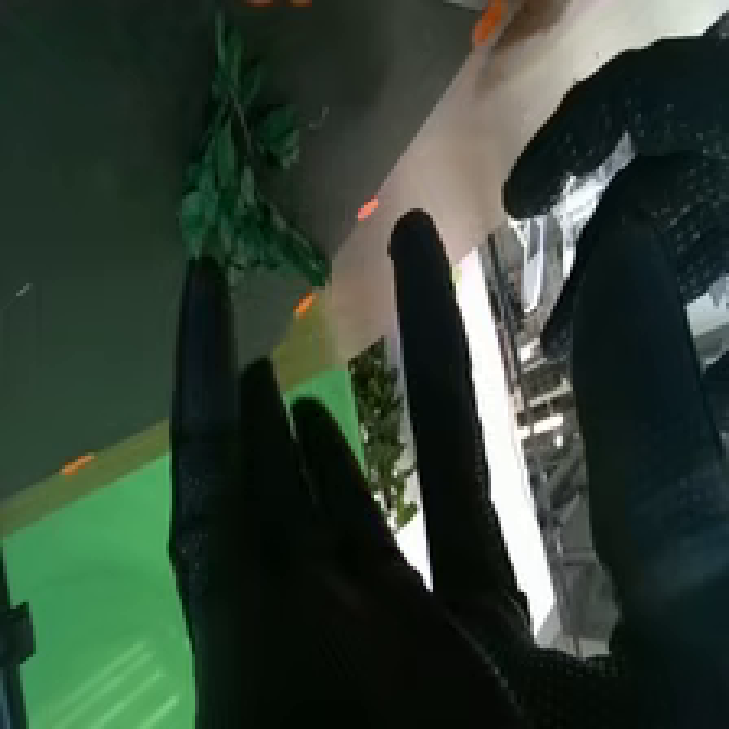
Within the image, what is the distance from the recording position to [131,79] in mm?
95

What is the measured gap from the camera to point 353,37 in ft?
0.40

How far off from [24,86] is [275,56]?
0.198 feet

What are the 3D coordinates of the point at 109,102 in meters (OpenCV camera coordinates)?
(-0.069, -0.039, 0.096)

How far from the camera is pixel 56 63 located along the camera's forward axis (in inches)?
3.30

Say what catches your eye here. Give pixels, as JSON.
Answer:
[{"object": "leafy green sprig", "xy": [242, 183]}]

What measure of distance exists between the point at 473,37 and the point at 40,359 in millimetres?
206

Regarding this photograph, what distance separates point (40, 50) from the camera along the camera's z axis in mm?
81

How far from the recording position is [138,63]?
93mm

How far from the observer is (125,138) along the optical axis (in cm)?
10.6

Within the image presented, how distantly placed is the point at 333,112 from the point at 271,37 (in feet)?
0.13

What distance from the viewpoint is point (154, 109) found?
10.4cm

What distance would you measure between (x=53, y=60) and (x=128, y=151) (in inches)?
1.07

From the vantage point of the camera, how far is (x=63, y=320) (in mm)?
152

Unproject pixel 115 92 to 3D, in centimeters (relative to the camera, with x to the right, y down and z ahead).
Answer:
(-6.6, -4.0, 9.5)
